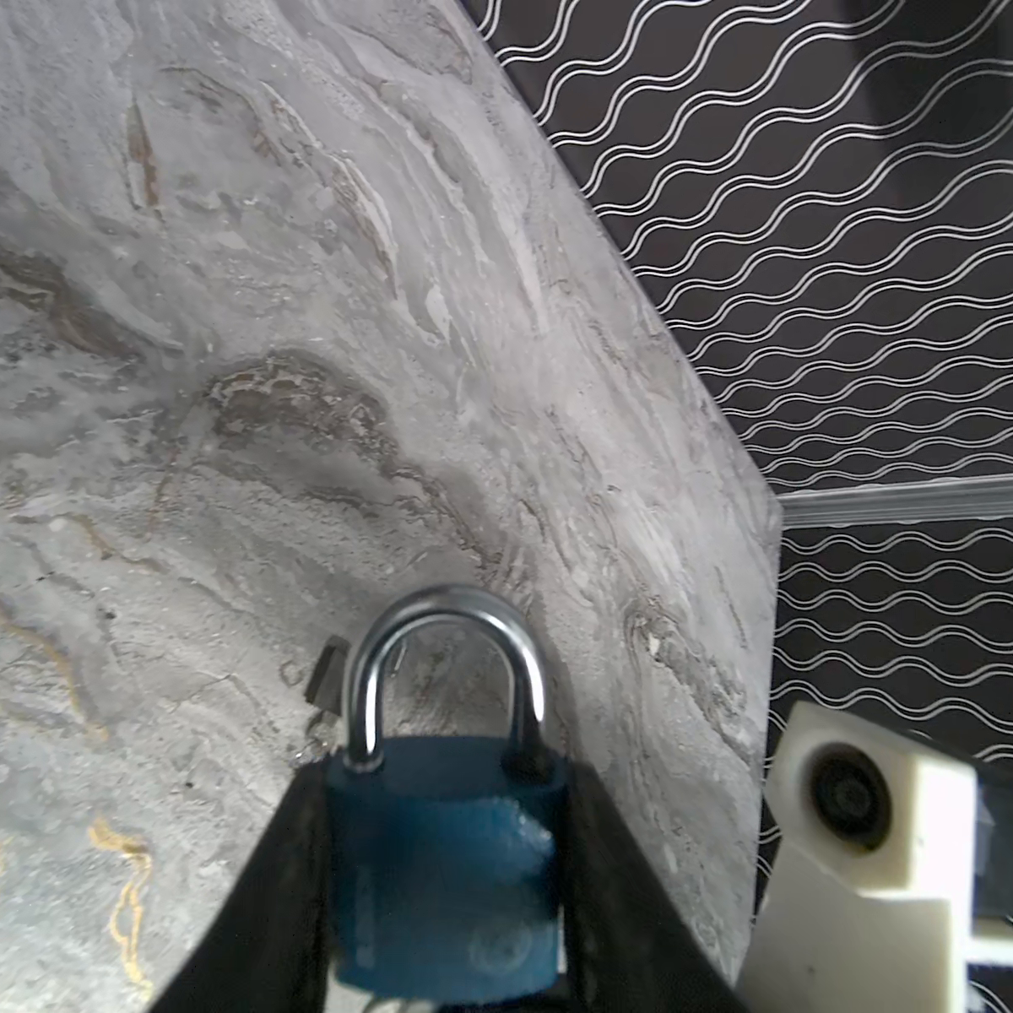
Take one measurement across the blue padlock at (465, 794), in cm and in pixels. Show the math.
True span ≈ 3.5 cm
Opposite edges: (327, 794), (565, 794)
Span in the image = 565 - 327 = 238 px
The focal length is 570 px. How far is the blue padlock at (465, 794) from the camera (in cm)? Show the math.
Distance = focal length × true span / span in the image = 570 × 3.5 / 238 = 8.4 cm
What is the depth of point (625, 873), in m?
0.067
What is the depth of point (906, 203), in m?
0.494
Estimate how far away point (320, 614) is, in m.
0.302
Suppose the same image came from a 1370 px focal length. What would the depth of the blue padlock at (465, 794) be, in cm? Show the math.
Distance = focal length × true span / span in the image = 1370 × 3.5 / 238 = 20.1 cm
